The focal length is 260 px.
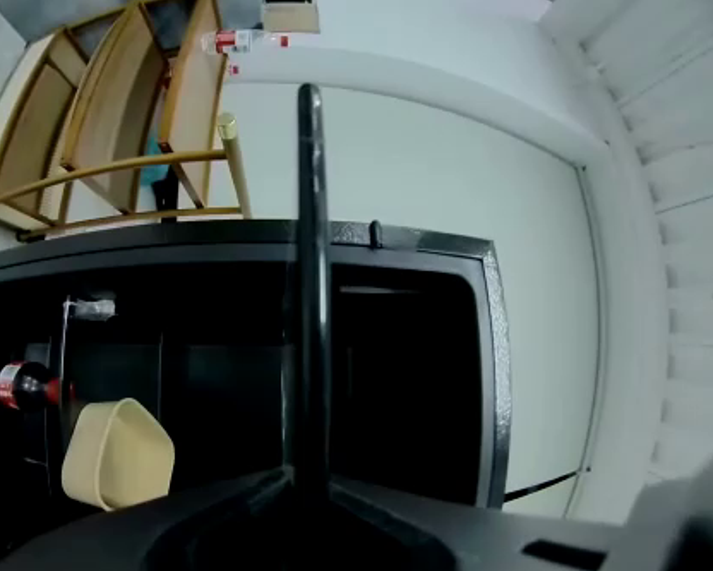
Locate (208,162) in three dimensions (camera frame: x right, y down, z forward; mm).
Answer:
(-410, -387, 673)

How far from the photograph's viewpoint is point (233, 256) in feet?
0.57

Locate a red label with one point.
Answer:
[9,384]

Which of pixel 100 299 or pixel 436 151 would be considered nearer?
pixel 100 299

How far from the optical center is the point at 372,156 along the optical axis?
3.343 feet

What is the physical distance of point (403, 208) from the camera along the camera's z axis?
3.330ft

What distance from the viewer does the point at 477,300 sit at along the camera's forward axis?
0.713 ft

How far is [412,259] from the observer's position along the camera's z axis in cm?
20.9

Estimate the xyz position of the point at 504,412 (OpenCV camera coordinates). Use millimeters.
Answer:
(129, 98, 194)

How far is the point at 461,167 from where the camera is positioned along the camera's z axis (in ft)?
3.82

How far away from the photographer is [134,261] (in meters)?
0.15

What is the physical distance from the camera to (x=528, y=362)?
3.569ft

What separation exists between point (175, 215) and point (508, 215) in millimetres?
1298

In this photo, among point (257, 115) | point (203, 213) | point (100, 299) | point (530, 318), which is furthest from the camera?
point (530, 318)

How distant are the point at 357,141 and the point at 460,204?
18.77 inches

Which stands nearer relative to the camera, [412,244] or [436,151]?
[412,244]

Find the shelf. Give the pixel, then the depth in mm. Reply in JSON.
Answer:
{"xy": [230, 242], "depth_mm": 176}

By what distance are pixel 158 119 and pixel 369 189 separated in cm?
79.7

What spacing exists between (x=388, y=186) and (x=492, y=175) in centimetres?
55.8
